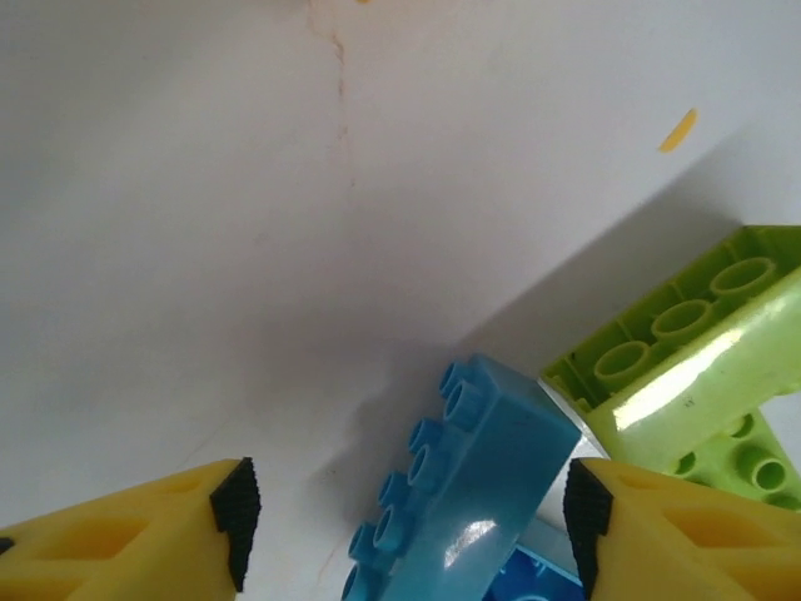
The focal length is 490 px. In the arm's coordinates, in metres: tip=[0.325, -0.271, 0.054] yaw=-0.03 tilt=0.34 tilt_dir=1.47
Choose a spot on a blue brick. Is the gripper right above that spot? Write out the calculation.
Blue brick: at (482, 488)
Where the gripper would land: (407, 450)
Error right in the picture ≈ 0.014 m
Error up in the picture ≈ -0.003 m
Picture right, in the arm's axes = (cos(yaw), sin(yaw)) = (cos(-0.03), sin(-0.03)) = (1.000, -0.030)
Picture up, in the arm's axes = (-sin(yaw), cos(yaw)) = (0.030, 1.000)
Move = error right × picture right + error up × picture up = 0.014 × (1.000, -0.030) + (-0.003) × (0.030, 1.000) = (0.014, -0.003) m
Target = tip + move = (0.325, -0.271) + (0.014, -0.003) = (0.339, -0.274) m
Length of the move = √(0.014² + (-0.003)²) = 0.014 m
Lined up (within 0.02 m)? 0.014 < 0.02, so yes
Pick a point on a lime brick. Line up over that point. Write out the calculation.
Lime brick: at (682, 363)
Where the gripper would land: (407, 450)
Error right in the picture ≈ 0.053 m
Error up in the picture ≈ 0.022 m
Picture right, in the arm's axes = (cos(yaw), sin(yaw)) = (cos(-0.03), sin(-0.03)) = (1.000, -0.030)
Picture up, in the arm's axes = (-sin(yaw), cos(yaw)) = (0.030, 1.000)
Move = error right × picture right + error up × picture up = 0.053 × (1.000, -0.030) + 0.022 × (0.030, 1.000) = (0.054, 0.020) m
Target = tip + move = (0.325, -0.271) + (0.054, 0.020) = (0.379, -0.251) m
Length of the move = √(0.054² + 0.020²) = 0.058 m
Lined up before the move (within 0.02 m)? 0.058 ≥ 0.02, so no
